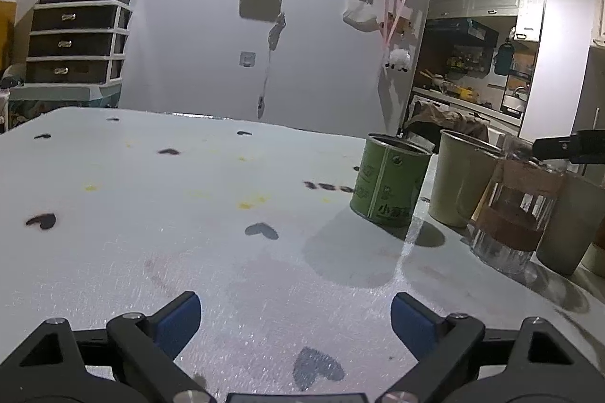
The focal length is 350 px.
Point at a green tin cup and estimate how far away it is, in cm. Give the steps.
Location: (392, 167)
Edge pixels: (358, 172), (419, 191)
Apparent size = √((419 - 358)² + (191 - 172)²) = 64 px
True size ≈ 6.6 cm
Distance = focal length × true size / apparent size = 350 × 6.6 / 64 = 36.1 cm
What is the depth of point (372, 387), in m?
0.161
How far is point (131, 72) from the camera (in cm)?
112.2
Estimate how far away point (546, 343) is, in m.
0.073
